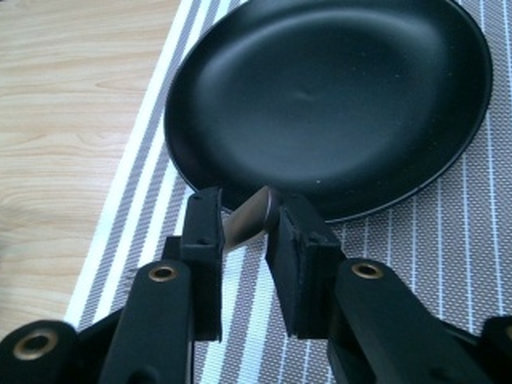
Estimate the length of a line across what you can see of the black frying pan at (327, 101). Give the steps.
Actual span: about 20.3 cm
Edge pixels: (167, 111), (484, 111)
Apparent span = 484 - 167 = 317 px
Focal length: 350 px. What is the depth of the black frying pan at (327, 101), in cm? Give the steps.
Distance from the camera = focal length * actual span / apparent span = 350 * 20.3 / 317 = 22.4 cm
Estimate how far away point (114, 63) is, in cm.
36.8
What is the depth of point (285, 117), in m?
0.254
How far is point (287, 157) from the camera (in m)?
0.240
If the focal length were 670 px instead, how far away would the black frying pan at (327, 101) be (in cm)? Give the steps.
Distance from the camera = focal length * actual span / apparent span = 670 * 20.3 / 317 = 42.9 cm
